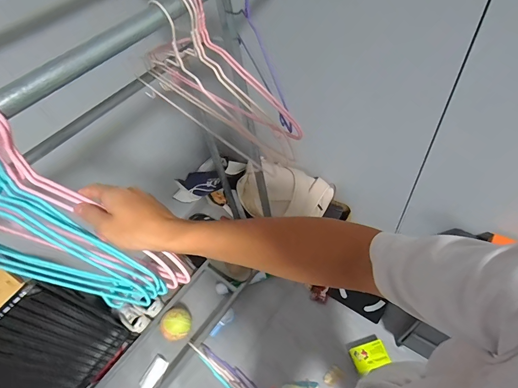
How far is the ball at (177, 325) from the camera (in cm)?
149.4
